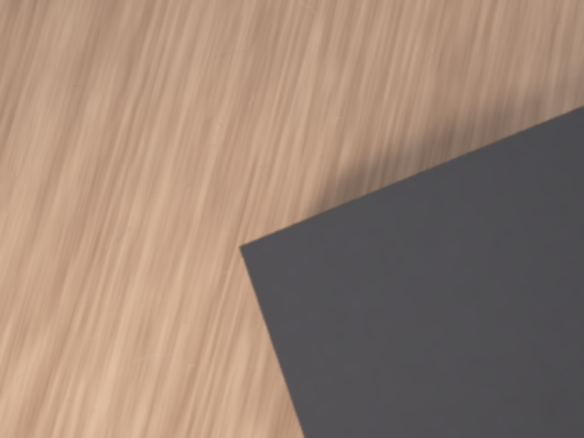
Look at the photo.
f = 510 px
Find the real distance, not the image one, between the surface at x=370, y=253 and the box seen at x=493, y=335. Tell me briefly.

Estimated: 79 millimetres.

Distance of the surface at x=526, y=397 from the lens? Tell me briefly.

Roughly 250 millimetres from the viewpoint.

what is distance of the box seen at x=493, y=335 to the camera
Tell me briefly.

Close to 258 millimetres.

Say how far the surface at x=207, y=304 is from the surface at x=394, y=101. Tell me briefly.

I'd say 205 millimetres.

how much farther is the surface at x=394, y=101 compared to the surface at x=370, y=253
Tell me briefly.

The surface at x=394, y=101 is farther by 93 millimetres.

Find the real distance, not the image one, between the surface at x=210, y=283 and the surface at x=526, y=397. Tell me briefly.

They're about 236 millimetres apart.

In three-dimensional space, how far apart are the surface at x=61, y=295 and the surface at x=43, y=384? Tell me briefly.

68 millimetres or so.

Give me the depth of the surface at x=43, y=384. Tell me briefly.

I'd estimate 421 millimetres.

